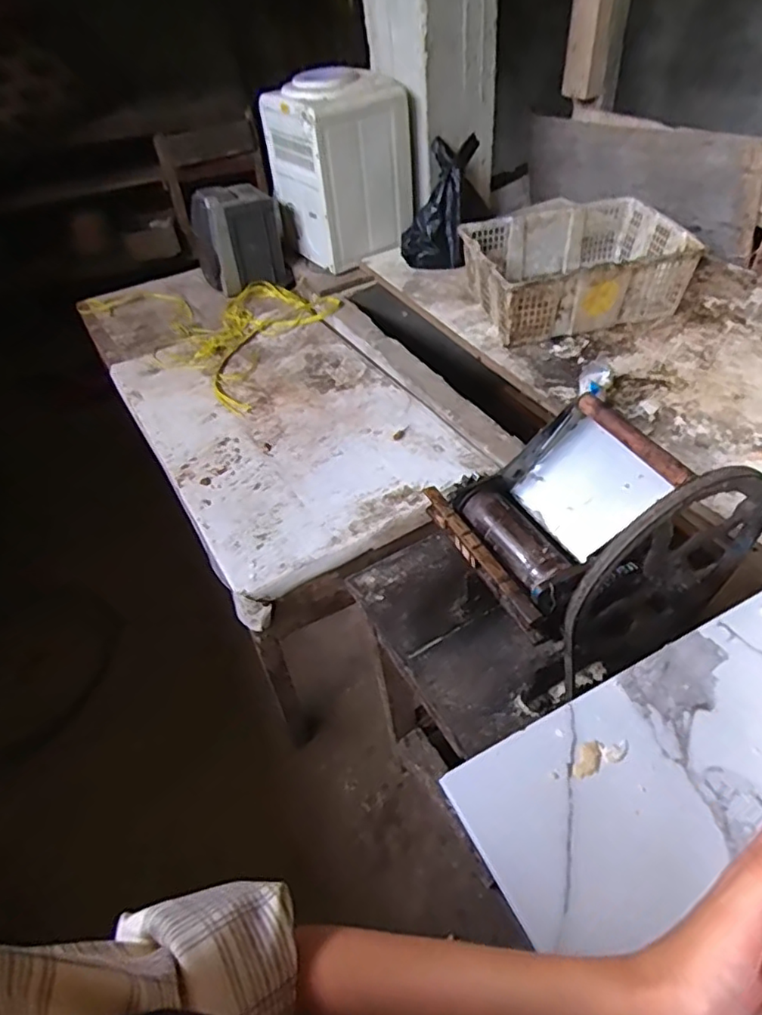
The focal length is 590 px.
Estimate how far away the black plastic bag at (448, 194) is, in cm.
161.6
